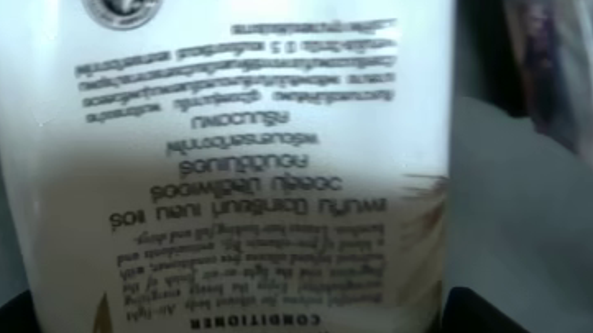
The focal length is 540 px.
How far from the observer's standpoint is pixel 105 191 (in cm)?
6.6

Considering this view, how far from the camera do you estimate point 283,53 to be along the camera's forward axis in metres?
0.064

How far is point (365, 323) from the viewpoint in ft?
0.247

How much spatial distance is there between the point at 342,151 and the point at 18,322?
0.055 metres

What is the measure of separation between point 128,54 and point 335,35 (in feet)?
0.082

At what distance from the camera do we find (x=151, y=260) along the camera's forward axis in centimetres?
6.9

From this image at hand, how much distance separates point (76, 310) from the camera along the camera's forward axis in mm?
70

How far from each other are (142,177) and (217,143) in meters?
0.011

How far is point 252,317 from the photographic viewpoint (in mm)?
72

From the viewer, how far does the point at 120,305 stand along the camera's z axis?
70mm

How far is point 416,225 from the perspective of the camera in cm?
7.3

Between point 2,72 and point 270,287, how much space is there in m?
0.044

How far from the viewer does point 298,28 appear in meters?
0.063

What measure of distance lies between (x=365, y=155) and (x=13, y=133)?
44 mm

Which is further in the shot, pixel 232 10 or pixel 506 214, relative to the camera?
pixel 506 214

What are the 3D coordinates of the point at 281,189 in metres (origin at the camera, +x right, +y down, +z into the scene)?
(-0.002, 0.003, 0.068)

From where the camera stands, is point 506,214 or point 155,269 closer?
point 155,269

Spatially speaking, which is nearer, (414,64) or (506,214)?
(414,64)

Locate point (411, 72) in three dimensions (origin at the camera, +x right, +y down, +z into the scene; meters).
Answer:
(0.014, -0.012, 0.067)

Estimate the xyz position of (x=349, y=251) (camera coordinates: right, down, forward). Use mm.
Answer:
(7, 11, 72)

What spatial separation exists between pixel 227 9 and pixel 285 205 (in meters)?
0.026
